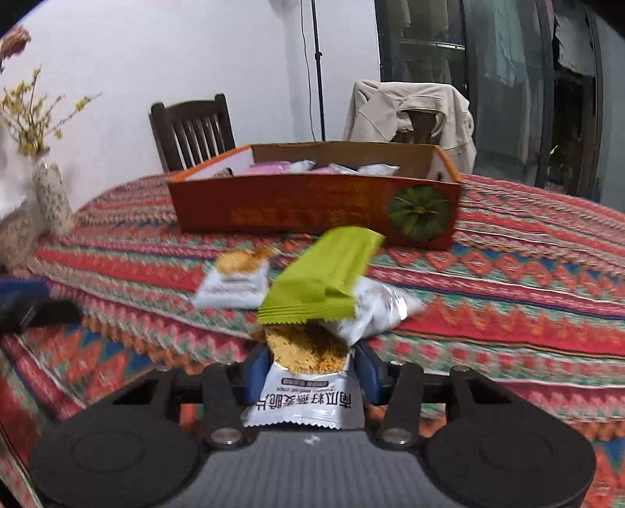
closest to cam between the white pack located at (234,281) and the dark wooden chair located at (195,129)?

the white pack

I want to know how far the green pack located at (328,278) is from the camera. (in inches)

5.9 in

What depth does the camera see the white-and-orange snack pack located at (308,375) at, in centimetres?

12.1 cm

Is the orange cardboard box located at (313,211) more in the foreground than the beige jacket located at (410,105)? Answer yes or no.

yes

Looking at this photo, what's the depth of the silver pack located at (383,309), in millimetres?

171 mm

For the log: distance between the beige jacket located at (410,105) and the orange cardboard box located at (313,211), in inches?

39.4 in

